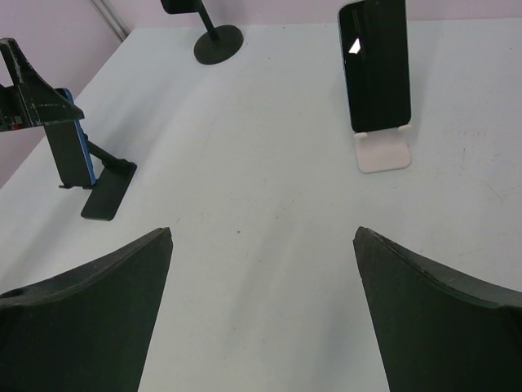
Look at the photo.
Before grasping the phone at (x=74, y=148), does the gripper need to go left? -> yes
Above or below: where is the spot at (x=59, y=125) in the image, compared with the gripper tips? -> The spot at (x=59, y=125) appears above the gripper tips in the image.
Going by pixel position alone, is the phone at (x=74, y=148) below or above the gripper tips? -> In the shot, the phone at (x=74, y=148) is above the gripper tips.
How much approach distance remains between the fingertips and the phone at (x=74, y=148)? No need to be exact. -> About 11 inches along the axis.
